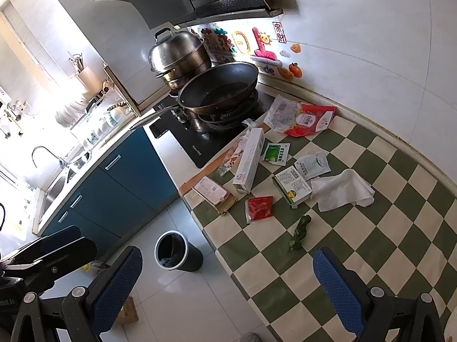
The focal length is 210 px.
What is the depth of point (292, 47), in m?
0.55
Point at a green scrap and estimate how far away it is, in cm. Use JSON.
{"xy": [300, 233], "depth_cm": 44.6}
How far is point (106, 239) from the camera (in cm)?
152.7
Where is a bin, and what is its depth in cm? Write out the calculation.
Location: (176, 251)
Edges: (158, 237), (193, 271)
Apparent size = √((193 - 158)² + (271 - 237)²) = 49 px
Physical size ≈ 30.5 cm
Depth = focal length × physical size / apparent size = 210 × 30.5 / 49 = 130.7 cm
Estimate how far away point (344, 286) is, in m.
0.08
